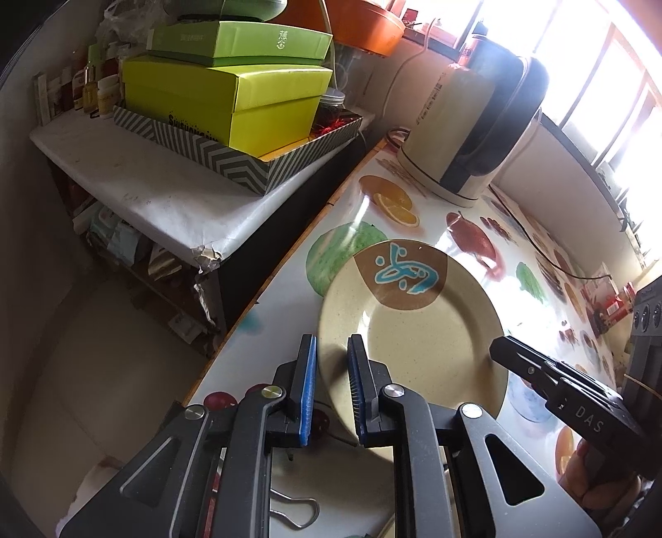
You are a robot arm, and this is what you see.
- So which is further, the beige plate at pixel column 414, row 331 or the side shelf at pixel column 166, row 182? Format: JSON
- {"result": "side shelf"}
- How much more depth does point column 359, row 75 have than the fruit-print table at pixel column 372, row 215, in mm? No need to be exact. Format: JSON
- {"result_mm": 116}
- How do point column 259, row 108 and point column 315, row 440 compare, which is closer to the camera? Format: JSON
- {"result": "point column 315, row 440"}
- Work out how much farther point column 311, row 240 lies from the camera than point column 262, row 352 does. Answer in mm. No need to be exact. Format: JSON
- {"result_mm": 57}
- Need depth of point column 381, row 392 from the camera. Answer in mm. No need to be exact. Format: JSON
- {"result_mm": 77}
